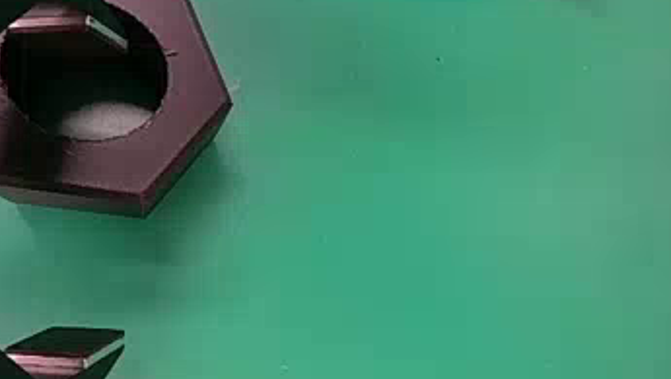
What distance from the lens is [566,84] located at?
0.32 meters

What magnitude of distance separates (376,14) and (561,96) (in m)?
0.16

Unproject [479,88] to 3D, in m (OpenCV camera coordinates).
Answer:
(0.096, -0.068, 0.285)

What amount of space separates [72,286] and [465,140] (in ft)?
0.75

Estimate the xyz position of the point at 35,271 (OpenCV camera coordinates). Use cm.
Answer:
(-12.3, 3.3, 16.6)

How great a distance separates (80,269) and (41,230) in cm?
2.2

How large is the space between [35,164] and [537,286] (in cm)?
28.0

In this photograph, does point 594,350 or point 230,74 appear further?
point 594,350

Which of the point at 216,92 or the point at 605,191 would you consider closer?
the point at 216,92

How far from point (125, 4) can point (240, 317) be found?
13.9 centimetres

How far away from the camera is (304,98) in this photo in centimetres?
22.9

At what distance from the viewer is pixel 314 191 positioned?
0.22 metres

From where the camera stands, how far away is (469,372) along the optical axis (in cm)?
24.5

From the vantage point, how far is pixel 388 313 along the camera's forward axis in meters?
0.23

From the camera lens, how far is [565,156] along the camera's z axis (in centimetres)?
30.8

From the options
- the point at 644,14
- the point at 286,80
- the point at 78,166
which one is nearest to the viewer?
the point at 78,166

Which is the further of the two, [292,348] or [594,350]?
[594,350]

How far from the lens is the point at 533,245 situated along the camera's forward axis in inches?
11.08

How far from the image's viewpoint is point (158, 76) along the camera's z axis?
0.563 ft

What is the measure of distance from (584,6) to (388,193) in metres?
0.25

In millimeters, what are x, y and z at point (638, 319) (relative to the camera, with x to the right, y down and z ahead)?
(222, 96, 312)

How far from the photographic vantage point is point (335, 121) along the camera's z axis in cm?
23.5

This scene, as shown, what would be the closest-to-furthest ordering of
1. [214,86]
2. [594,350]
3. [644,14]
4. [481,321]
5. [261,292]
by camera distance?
[214,86]
[261,292]
[481,321]
[594,350]
[644,14]
